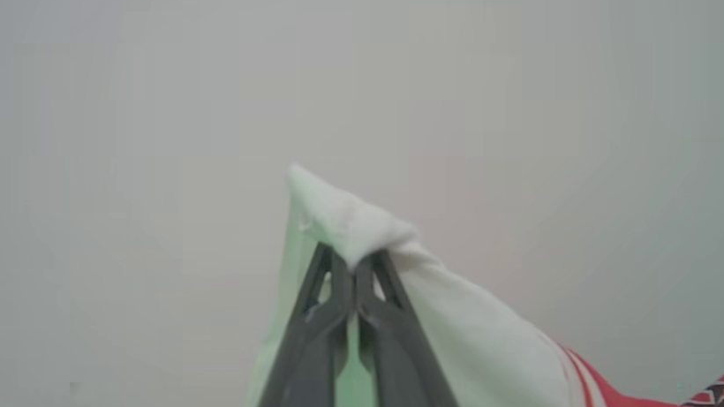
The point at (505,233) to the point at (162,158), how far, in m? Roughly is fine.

0.30 meters

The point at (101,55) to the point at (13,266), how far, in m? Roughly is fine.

0.16 meters

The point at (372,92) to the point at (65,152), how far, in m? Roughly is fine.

0.22 meters

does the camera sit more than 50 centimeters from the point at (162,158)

no

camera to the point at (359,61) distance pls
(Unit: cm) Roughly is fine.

34 centimeters

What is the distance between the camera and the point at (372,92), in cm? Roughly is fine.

34 centimeters

